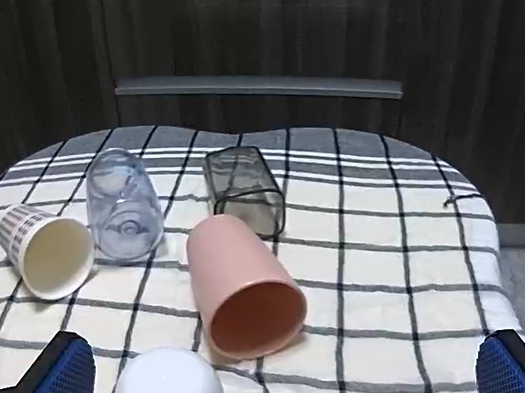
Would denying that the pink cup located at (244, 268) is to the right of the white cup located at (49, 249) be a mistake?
Yes.
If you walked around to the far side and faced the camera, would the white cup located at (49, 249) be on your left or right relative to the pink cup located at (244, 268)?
Right.
